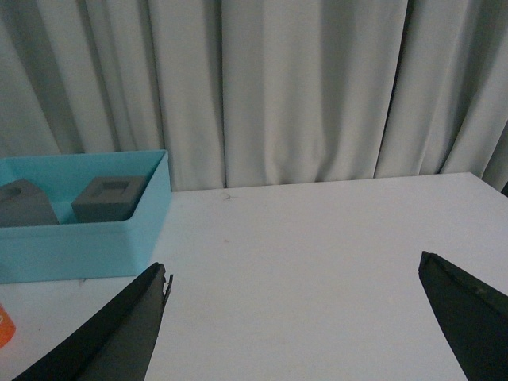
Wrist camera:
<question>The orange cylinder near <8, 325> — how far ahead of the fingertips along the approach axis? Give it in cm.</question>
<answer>Roughly 16.7 cm.</answer>
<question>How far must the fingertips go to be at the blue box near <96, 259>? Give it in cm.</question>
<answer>Roughly 41.5 cm.</answer>
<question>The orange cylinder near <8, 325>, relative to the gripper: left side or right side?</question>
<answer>Left.</answer>
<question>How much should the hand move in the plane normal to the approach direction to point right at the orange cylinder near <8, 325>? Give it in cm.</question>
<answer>Left 30.0 cm / down 25.1 cm.</answer>
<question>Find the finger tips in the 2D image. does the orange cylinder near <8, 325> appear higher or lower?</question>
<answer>Lower.</answer>
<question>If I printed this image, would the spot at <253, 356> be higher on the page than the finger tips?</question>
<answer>No.</answer>
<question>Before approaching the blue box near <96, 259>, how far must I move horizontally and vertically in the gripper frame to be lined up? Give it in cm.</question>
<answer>Left 23.0 cm / down 23.0 cm.</answer>
